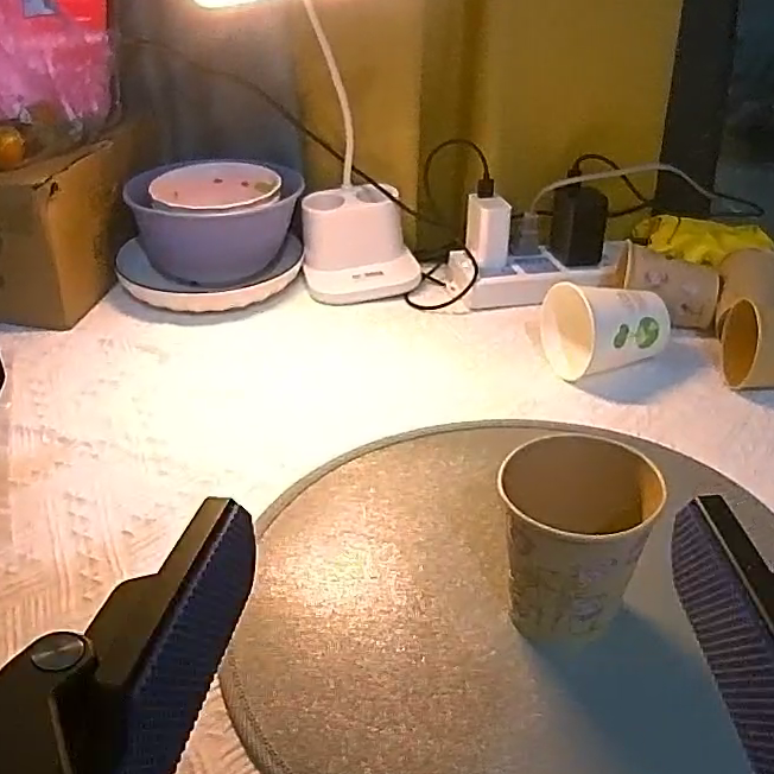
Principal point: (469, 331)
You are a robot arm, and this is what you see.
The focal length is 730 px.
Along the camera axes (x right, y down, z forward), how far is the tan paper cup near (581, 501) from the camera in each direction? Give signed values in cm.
(5.5, 9.0, 33.6)
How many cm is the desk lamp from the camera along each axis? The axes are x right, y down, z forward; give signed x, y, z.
(-10.4, -7.4, 65.5)
